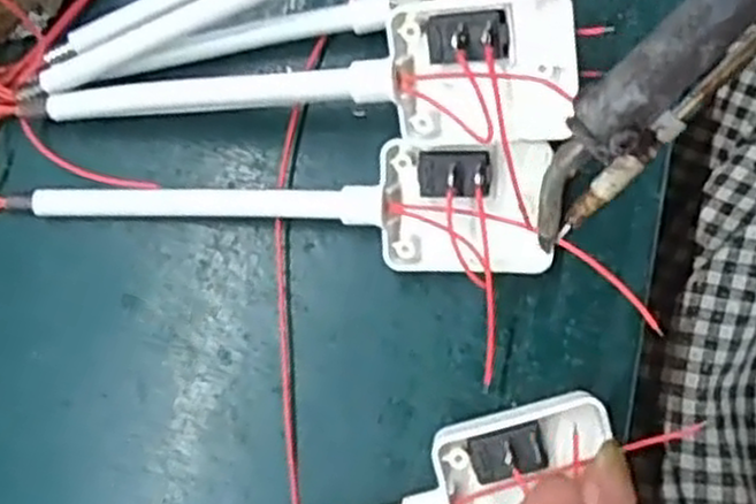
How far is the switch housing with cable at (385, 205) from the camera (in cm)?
24.8
